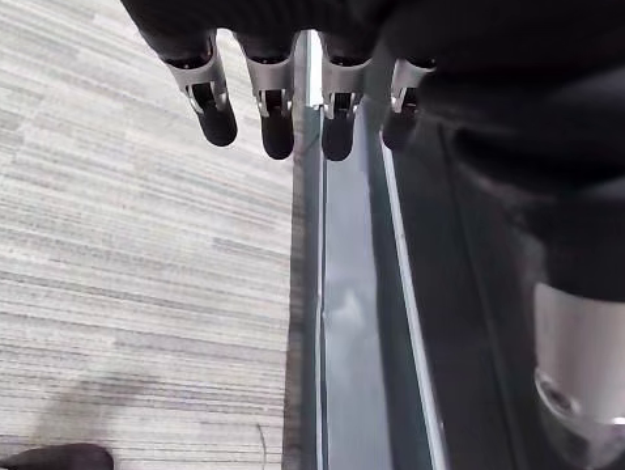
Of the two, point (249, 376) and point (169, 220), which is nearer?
point (249, 376)

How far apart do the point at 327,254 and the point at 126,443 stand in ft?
1.172

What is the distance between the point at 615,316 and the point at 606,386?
0.022 m

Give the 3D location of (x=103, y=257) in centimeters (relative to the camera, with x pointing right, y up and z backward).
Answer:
(-29.8, -3.3, -57.9)

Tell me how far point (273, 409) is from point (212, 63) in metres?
0.558

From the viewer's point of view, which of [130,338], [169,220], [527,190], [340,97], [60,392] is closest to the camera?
[527,190]

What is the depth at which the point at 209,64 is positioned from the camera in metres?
0.118

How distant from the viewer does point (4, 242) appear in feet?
1.747

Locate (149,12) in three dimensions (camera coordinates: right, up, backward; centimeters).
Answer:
(-3.2, 4.4, -8.1)

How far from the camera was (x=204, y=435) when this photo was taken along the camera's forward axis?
1.739 ft

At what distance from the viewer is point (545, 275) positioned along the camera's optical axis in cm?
7.3

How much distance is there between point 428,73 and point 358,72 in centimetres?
6.6

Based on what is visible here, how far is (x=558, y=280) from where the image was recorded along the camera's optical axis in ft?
0.234

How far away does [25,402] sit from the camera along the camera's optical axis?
466 millimetres

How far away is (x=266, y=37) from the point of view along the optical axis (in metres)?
0.086

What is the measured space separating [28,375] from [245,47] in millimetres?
540

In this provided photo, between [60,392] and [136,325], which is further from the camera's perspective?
[136,325]

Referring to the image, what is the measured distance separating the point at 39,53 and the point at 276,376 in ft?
2.161

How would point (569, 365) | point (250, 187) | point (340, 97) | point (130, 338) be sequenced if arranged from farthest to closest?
1. point (250, 187)
2. point (130, 338)
3. point (340, 97)
4. point (569, 365)

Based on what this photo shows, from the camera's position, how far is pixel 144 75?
0.759 meters

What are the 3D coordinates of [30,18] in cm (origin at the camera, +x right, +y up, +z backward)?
(-48.2, 36.9, -70.5)

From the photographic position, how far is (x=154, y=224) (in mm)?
634

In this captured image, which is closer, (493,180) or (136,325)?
(493,180)
